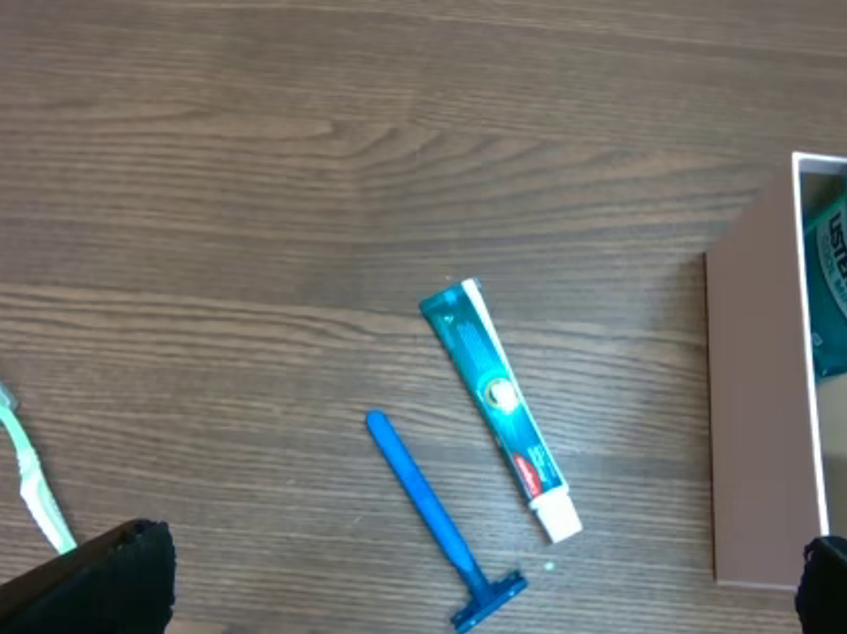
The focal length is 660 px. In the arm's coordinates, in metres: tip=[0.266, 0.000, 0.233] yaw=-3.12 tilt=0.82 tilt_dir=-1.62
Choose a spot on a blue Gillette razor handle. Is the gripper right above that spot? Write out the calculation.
Blue Gillette razor handle: pixel (496, 592)
Where the gripper would land: (439, 570)
Offset right in the picture ≈ 0.027 m
Offset up in the picture ≈ -0.010 m
Picture right, in the arm's axes = (cos(yaw), sin(yaw)) = (cos(-3.12), sin(-3.12)) = (-1.000, -0.022)
Picture up, in the arm's axes = (-sin(yaw), cos(yaw)) = (0.022, -1.000)
Move = offset right × picture right + offset up × picture up = 0.027 × (-1.000, -0.022) + (-0.010) × (0.022, -1.000) = (-0.027, 0.009) m
New position = tip + move = (0.266, 0.000) + (-0.027, 0.009) = (0.239, 0.009) m
Length of the move = √((-0.027)² + 0.009²) = 0.028 m
Lined up (within 0.02 m)? 0.028 ≥ 0.02, so no
